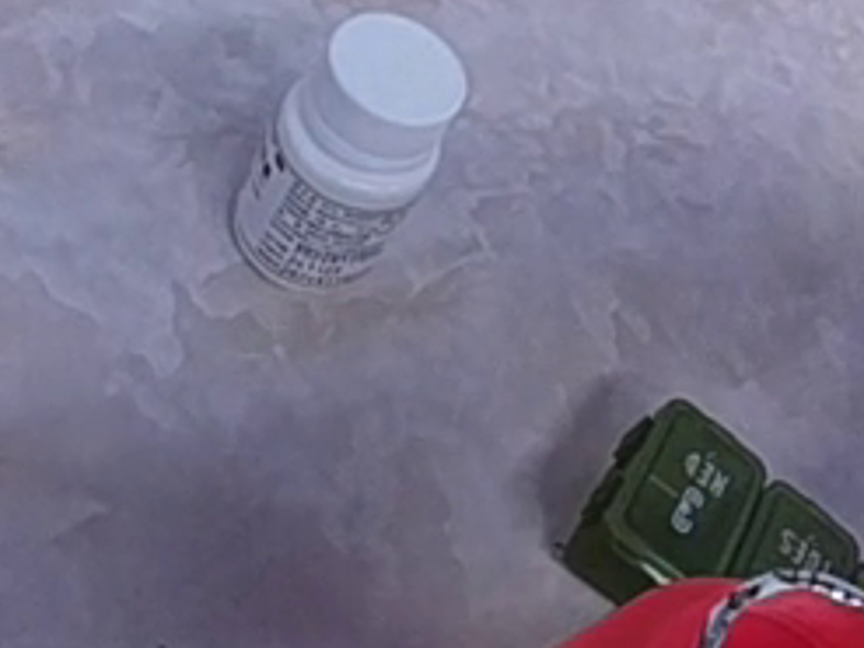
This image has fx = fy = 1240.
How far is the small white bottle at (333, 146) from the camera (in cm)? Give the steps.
Physical size ≈ 3.2 cm
Endpoints: (279, 119), (423, 191)
Size in the image = √((423 - 279)² + (191 - 119)²) = 161 px
Distance from the camera = focal length × physical size / size in the image = 1240 × 3.2 / 161 = 24.6 cm
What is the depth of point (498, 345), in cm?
28.5
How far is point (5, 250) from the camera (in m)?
0.24
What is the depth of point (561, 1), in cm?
37.0
